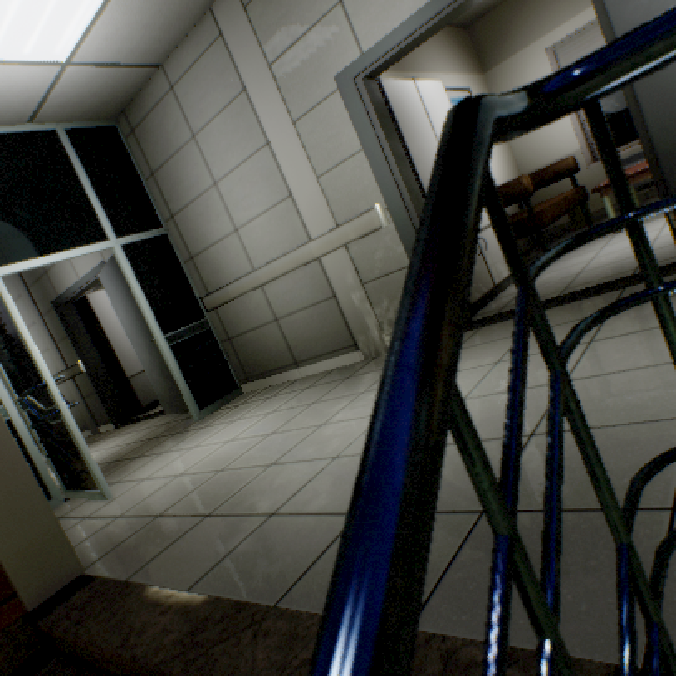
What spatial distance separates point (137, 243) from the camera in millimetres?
5519

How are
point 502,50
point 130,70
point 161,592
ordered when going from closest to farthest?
point 161,592 < point 130,70 < point 502,50

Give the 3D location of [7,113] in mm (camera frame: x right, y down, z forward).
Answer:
(-2933, -1980, 4587)

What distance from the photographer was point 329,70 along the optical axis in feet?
13.7

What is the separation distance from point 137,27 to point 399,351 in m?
4.90

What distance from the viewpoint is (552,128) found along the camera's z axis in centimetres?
803

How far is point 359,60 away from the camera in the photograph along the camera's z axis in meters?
3.98

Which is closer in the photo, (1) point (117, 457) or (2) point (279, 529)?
(2) point (279, 529)

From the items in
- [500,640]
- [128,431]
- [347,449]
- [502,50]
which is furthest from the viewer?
[502,50]

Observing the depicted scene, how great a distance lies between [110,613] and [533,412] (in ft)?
6.11

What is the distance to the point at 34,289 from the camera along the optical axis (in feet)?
26.8

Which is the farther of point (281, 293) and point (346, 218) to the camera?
point (281, 293)

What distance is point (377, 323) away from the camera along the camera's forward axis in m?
4.68

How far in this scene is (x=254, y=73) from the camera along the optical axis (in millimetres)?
4508

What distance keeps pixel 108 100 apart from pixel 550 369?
5698 millimetres

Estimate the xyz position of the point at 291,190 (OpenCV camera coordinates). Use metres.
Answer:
(-0.42, -1.29, 4.71)

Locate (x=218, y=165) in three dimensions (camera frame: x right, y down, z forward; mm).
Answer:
(-1164, -1655, 5110)

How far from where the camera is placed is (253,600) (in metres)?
1.67

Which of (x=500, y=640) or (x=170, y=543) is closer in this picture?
(x=500, y=640)

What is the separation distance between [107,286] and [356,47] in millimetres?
4332

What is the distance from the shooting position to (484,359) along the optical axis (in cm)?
328

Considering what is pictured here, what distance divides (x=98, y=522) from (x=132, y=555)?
99 centimetres

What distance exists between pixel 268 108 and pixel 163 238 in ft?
6.56
